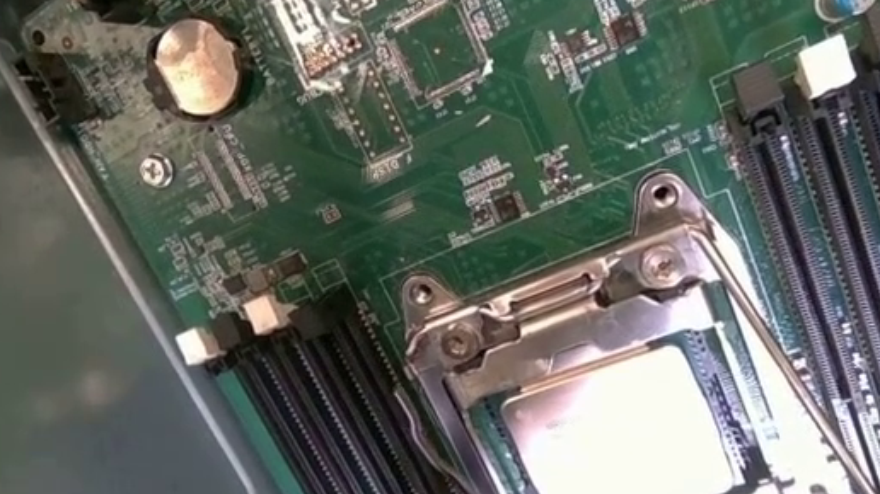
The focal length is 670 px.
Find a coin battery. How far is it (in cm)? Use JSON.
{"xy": [195, 67], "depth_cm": 14.5}
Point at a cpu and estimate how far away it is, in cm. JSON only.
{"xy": [633, 442], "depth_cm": 14.9}
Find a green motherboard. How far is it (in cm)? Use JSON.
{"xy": [379, 230], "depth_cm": 15.4}
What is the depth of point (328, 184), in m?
0.15
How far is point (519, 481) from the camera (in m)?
0.16
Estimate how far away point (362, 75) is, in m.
0.14
